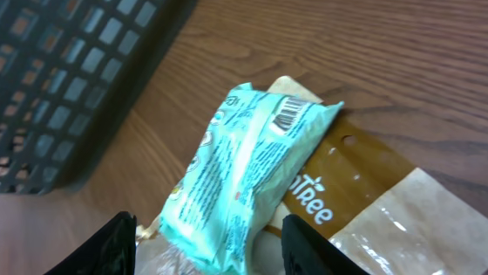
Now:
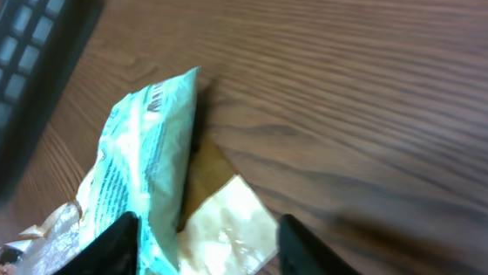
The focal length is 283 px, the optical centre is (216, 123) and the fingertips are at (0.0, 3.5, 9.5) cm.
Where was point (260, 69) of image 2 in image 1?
[443, 74]
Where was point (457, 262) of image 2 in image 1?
out of view
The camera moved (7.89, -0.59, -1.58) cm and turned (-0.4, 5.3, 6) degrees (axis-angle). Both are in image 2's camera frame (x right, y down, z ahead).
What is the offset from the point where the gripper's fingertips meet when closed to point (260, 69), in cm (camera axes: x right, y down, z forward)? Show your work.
Same point in image 1: (443, 74)
Lens distortion: small
Corrected for the turn = (443, 74) rotated by (0.4, -5.3, -6) degrees = (397, 55)
Parallax in x = 397 − 260 = 137 px
Pixels from centre = 397 − 216 = 181 px
Depth = (focal length × move right − pixels from centre × move ahead) ÷ parallax = (283 × 7.89 − 181 × (-1.58)) ÷ 137 = (2232.87 − (-285.98)) ÷ 137 = 2518.85 ÷ 137 = 18.4 cm
Right of the camera = (x − centre x) × depth ÷ focal length = (260 − 216) × 18.4 ÷ 283 = 2.9 cm
Down from the camera = (y − centre y) × depth ÷ focal length = (69 − 123) × 18.4 ÷ 283 = -3.5 cm
Offset = (right, down, depth) − fingertips = (2.9, -3.5, 18.4) − (0.0, 3.5, 9.5) = (2.9, -7.0, 8.9) cm
Between the fingers? no
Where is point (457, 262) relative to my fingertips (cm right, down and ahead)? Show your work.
Same point in image 1: out of view, so can't triangulate
Depth ≈ 9.8 cm
Right of the camera = (x − centre x) × depth ÷ focal length = (457 − 216) × 9.8 ÷ 283 = 8.3 cm
Down from the camera = (y − centre y) × depth ÷ focal length = (262 − 123) × 9.8 ÷ 283 = 4.8 cm
Offset = (right, down, depth) − fingertips = (8.3, 4.8, 9.8) − (0.0, 3.5, 9.5) = (8.3, 1.3, 0.3) cm
Between the fingers? no
